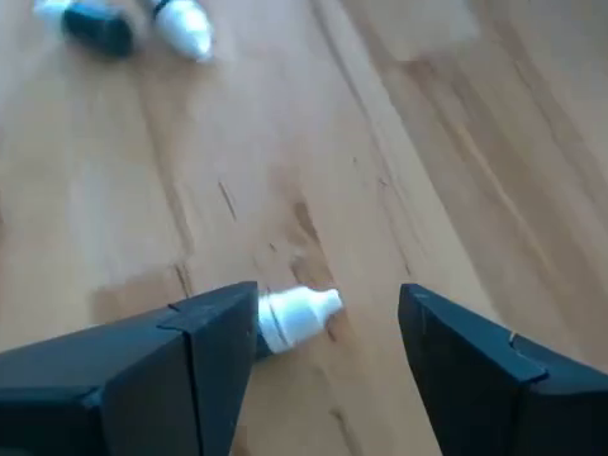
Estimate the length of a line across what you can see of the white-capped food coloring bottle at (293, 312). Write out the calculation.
Physical size ≈ 1.7 cm
Opposite edges: (287, 289), (302, 340)
Size in the image = √((302 - 287)² + (340 - 289)²) = 53 px
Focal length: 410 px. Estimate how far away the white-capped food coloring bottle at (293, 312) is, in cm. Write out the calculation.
Distance = focal length · physical size / size in the image = 410 · 1.7 / 53 = 13.2 cm
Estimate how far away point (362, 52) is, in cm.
16.5
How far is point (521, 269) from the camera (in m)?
0.134
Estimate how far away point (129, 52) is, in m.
0.182
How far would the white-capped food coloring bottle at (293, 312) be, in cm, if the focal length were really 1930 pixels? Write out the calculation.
Distance = focal length · physical size / size in the image = 1930 · 1.7 / 53 = 61.9 cm
